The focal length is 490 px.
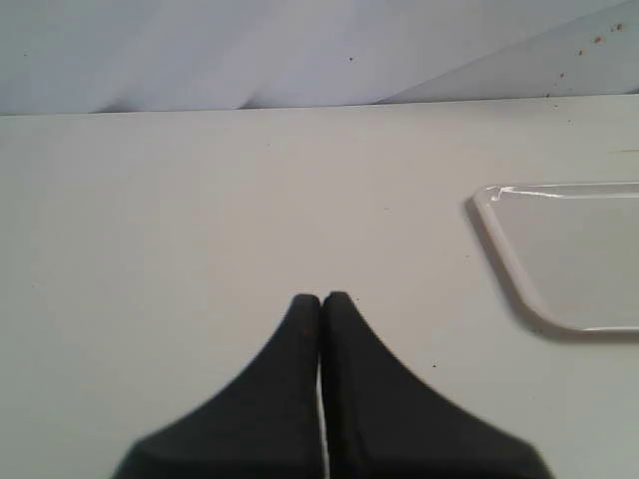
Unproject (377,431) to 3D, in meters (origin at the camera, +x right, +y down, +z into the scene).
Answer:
(0.008, 0.028, 0.065)

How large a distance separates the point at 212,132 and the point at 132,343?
37.2cm

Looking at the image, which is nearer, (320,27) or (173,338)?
(173,338)

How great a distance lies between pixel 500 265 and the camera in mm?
423

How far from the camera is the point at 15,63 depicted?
2.193ft

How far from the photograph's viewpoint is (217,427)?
6.6 cm

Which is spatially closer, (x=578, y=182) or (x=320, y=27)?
(x=578, y=182)

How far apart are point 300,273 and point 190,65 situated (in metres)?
0.399

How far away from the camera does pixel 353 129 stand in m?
0.660

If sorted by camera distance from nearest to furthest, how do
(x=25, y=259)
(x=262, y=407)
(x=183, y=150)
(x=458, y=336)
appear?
(x=262, y=407) → (x=458, y=336) → (x=25, y=259) → (x=183, y=150)

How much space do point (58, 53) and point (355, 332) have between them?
0.706m

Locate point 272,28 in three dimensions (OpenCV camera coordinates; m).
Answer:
(-0.060, -0.250, 0.652)

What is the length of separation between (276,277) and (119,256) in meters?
0.152

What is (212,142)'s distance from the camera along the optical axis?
647 mm

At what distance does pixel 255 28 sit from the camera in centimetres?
65.1

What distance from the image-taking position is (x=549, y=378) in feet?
1.068

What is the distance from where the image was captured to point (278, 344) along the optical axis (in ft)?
0.314

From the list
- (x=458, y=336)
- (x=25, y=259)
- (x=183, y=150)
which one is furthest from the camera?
(x=183, y=150)

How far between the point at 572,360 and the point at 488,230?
154 mm

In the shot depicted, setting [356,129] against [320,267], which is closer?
[320,267]

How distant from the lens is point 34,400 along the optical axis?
0.331m

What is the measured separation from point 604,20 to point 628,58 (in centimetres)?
7.6

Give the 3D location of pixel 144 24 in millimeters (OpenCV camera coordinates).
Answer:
(-224, -249, 641)
